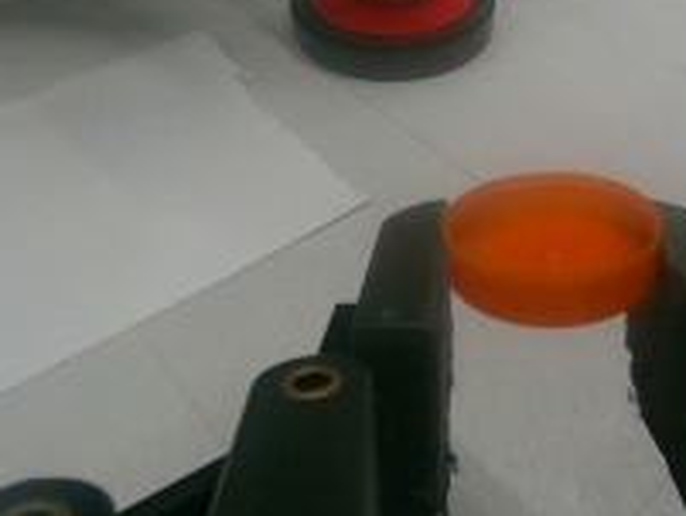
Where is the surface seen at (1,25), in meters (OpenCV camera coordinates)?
(-0.116, -0.081, 0.276)

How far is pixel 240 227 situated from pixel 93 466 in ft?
0.219

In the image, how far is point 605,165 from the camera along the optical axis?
0.650ft

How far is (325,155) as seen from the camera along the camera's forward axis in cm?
21.4

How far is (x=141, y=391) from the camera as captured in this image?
0.167m

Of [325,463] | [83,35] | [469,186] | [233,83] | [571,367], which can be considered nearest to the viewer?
[325,463]

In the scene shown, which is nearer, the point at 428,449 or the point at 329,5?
the point at 428,449

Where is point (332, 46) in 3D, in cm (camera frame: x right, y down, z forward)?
(-0.3, -6.6, 23.4)

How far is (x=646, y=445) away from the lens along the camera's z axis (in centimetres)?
14.3

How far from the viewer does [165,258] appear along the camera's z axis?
0.632 ft

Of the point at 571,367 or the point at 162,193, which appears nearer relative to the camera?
the point at 571,367

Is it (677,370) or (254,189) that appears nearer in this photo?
(677,370)

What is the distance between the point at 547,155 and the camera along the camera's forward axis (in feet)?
0.669

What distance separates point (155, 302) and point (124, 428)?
0.107ft

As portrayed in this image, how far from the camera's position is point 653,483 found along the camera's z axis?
137mm

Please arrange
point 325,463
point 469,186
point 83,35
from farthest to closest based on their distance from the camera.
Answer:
point 83,35 → point 469,186 → point 325,463

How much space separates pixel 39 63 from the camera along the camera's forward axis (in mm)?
259

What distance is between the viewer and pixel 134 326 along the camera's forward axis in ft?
0.589

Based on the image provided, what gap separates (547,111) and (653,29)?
63 mm

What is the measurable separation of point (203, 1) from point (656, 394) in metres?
0.239

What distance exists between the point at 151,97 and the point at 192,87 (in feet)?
0.041

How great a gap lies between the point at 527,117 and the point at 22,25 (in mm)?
179

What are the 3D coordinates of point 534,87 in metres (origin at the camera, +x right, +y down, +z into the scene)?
(0.060, -0.054, 0.226)
